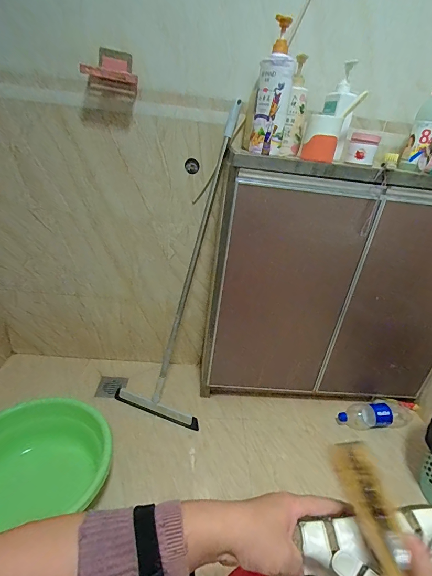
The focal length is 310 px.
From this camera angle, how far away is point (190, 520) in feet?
0.959

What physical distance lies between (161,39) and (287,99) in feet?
1.203

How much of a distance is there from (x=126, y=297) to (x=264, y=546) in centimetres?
96.3

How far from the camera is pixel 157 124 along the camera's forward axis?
85.5 cm

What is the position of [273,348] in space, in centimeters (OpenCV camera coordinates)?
(18.8, 19.7, 101.2)

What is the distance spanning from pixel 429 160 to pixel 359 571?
2.820ft

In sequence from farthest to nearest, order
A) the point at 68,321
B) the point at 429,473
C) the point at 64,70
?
1. the point at 68,321
2. the point at 64,70
3. the point at 429,473

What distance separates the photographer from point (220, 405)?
3.471ft

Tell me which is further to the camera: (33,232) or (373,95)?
(33,232)

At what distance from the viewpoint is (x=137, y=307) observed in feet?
3.800

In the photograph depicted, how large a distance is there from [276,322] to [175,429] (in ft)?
1.493

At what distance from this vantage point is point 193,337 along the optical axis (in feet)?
3.872

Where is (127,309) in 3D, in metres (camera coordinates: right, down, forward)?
(-0.331, 0.082, 1.166)

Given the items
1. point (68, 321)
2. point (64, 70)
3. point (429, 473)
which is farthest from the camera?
point (68, 321)

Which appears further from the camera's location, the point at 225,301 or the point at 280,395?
the point at 280,395

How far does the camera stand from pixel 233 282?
888 mm

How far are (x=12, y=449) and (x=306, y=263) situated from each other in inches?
36.99

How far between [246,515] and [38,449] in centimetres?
78.1

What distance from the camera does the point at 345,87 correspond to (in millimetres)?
762

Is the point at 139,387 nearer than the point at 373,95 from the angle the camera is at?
No

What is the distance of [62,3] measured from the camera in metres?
0.828

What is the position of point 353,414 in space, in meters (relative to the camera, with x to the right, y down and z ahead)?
(0.463, 0.424, 1.047)

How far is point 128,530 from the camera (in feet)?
0.927
